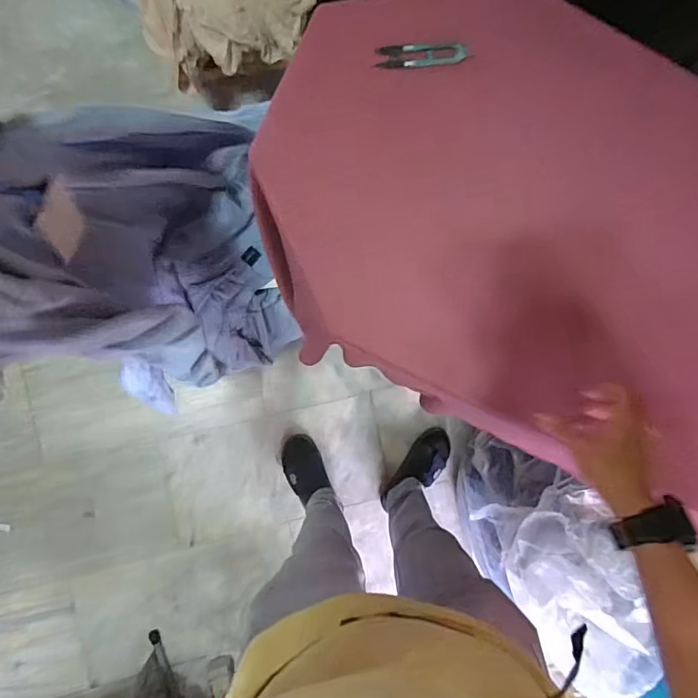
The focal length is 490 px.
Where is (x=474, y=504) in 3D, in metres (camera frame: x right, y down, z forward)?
(0.320, 0.398, 1.259)

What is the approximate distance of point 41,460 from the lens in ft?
4.254

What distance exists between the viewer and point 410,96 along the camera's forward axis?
0.567 m

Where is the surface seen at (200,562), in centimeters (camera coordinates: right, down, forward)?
(-40.9, 58.8, 135.2)

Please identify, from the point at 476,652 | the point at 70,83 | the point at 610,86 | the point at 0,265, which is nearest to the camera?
the point at 0,265

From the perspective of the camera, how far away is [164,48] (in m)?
0.955

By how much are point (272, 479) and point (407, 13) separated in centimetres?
110.4

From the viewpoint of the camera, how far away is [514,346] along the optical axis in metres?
0.580

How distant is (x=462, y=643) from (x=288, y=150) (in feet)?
1.737

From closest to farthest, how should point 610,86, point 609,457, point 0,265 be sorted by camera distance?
point 0,265 < point 609,457 < point 610,86

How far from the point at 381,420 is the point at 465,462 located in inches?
10.06

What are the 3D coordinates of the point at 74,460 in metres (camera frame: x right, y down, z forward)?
(-0.734, 0.297, 1.313)

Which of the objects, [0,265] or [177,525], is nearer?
[0,265]

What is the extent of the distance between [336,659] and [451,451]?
42.12 inches

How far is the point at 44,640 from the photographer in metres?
1.299

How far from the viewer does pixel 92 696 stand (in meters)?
1.308

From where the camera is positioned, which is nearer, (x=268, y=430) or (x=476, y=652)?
(x=476, y=652)

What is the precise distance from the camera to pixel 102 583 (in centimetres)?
130.8

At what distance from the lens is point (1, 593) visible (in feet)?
4.154

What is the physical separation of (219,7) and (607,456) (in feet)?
2.929

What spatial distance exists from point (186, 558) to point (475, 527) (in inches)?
30.82

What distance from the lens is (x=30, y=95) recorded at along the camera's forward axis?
4.119 ft

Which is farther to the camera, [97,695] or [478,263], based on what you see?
[97,695]
